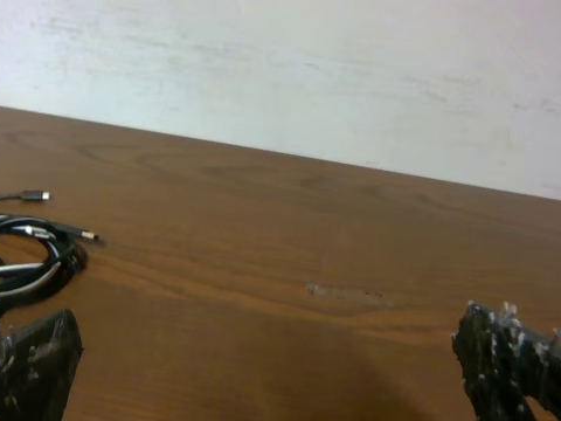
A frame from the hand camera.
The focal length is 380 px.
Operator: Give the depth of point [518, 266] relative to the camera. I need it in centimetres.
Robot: 43.3
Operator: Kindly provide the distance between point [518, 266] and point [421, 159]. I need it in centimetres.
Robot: 22.1
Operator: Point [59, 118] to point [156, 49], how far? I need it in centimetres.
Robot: 20.8
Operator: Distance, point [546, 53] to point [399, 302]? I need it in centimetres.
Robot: 40.1
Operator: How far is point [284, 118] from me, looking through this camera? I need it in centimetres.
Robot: 58.8
